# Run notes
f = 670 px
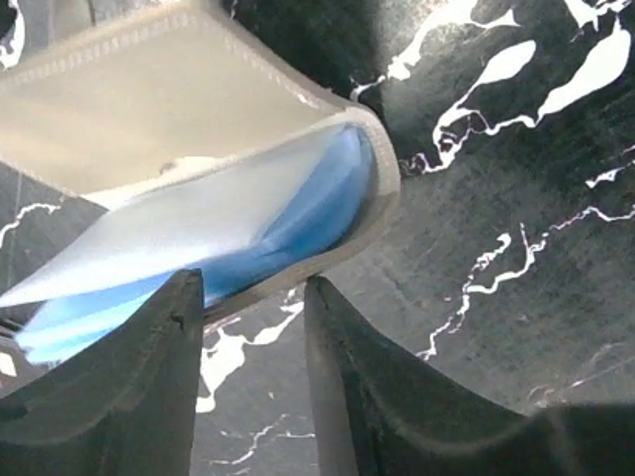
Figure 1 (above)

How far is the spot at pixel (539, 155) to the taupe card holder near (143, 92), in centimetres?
Somewhere around 10.0 centimetres.
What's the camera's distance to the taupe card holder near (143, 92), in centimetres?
It's roughly 15.3 centimetres from the lens.
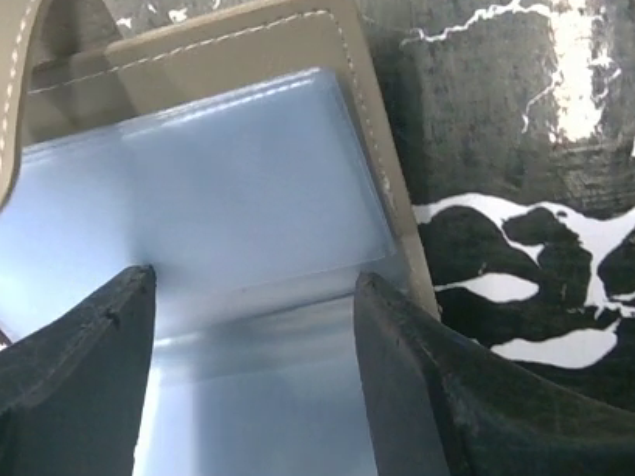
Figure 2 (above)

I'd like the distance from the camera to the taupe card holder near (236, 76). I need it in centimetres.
It's about 12.1 centimetres away.
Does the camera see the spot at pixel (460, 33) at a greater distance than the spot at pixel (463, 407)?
Yes
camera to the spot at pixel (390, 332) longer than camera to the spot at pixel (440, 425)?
Yes
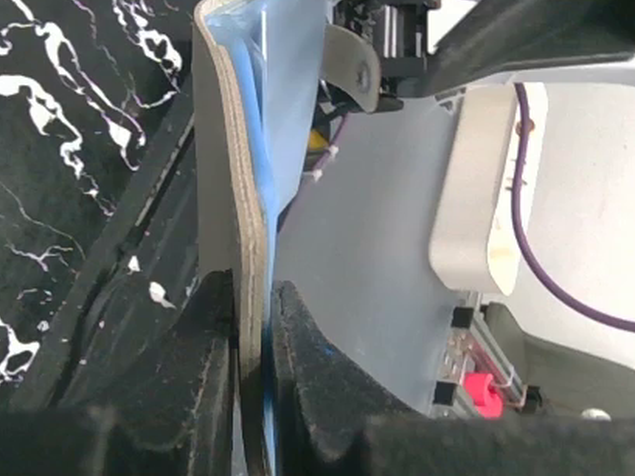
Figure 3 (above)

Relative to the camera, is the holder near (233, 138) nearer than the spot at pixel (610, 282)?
Yes
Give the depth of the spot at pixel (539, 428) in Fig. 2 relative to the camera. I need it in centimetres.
The depth is 6.7 centimetres.
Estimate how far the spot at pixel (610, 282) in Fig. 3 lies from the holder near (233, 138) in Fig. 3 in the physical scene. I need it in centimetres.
I'd say 247.3 centimetres.
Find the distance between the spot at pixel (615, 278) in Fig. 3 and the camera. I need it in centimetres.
That's 237.6 centimetres.
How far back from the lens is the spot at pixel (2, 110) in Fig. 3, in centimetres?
Approximately 37.0 centimetres.
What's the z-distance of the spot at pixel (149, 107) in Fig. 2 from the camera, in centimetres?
About 12.2 centimetres from the camera.
